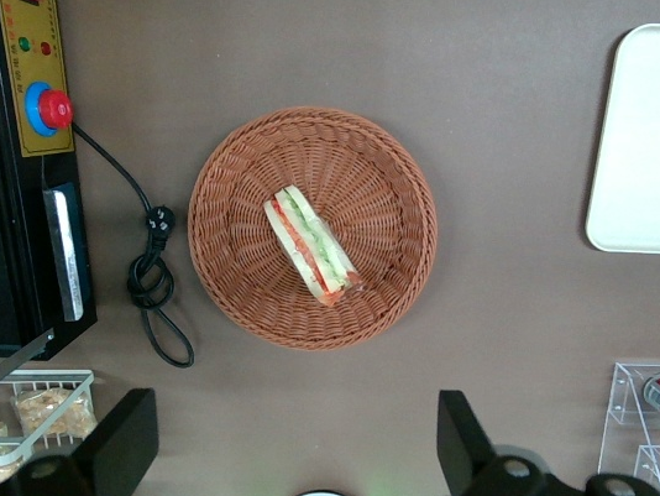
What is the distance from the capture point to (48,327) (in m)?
0.544

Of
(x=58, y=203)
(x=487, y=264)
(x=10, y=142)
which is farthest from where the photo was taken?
(x=487, y=264)

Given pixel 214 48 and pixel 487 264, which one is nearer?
pixel 214 48

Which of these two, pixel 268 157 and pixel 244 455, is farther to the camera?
pixel 244 455

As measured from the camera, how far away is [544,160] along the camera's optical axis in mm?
578

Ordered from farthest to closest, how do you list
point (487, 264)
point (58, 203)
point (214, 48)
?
point (487, 264) > point (214, 48) > point (58, 203)

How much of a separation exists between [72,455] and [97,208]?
572 millimetres

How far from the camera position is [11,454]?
539 millimetres

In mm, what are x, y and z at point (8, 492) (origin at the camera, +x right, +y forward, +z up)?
(-67, 101, -51)

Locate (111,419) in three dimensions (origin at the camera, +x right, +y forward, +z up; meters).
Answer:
(-0.058, 0.127, -0.045)

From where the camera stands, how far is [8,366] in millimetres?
479

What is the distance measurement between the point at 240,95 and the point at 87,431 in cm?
50.9

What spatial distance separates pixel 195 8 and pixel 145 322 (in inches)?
15.97

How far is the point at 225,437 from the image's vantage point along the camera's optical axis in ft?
2.325

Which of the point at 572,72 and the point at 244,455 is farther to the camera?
the point at 244,455

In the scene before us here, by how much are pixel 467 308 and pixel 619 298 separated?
0.198 meters

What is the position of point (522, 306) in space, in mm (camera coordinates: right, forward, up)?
(254, 630, -77)

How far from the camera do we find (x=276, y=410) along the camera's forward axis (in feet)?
2.268

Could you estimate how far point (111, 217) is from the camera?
62.6 centimetres

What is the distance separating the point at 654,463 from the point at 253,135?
0.696 m

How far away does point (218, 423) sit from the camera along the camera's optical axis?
0.703 metres

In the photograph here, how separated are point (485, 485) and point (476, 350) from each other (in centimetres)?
58.2

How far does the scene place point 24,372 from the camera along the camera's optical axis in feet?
2.250
